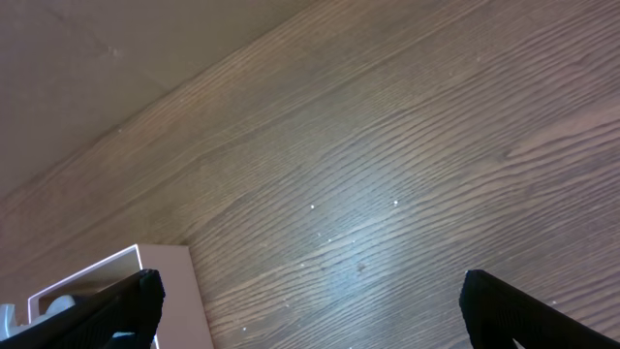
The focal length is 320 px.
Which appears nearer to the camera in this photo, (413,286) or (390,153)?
(413,286)

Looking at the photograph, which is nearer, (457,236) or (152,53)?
(457,236)

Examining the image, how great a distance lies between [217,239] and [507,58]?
19.10 inches

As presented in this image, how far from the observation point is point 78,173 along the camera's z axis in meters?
0.596

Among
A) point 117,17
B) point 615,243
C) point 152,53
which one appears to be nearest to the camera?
point 615,243

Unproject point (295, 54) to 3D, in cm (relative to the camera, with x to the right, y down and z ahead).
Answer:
(-1.9, -19.7, 52.2)

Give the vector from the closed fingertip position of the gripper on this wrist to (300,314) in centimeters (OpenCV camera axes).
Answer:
(-0.8, 15.2, 32.1)

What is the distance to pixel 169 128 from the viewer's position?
55.9 centimetres

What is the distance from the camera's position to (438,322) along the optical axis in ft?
1.209

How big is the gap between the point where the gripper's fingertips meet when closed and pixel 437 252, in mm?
340

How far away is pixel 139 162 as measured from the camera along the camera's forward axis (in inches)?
22.04

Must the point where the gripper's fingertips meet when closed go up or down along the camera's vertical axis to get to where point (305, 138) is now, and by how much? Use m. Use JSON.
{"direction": "up", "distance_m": 0.088}

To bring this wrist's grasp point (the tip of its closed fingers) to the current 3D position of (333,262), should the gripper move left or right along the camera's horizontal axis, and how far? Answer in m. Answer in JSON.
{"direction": "right", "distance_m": 0.036}

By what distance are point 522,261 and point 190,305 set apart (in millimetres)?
425

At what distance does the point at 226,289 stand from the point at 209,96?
0.322 m

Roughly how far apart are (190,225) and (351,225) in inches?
10.06

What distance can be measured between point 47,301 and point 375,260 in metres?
0.456

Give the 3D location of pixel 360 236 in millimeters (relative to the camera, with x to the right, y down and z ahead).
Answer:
(71, 84, 419)

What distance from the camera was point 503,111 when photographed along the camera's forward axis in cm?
40.7

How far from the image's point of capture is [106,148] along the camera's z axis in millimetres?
591

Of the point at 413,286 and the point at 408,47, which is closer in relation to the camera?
the point at 413,286

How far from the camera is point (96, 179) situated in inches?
22.83

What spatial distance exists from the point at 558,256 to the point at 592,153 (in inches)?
5.07

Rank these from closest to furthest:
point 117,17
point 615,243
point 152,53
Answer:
point 615,243 < point 117,17 < point 152,53

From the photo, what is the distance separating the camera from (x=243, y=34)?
1.765 feet

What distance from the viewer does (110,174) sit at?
22.53 inches

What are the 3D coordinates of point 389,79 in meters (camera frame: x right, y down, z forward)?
(0.122, -0.138, 0.464)
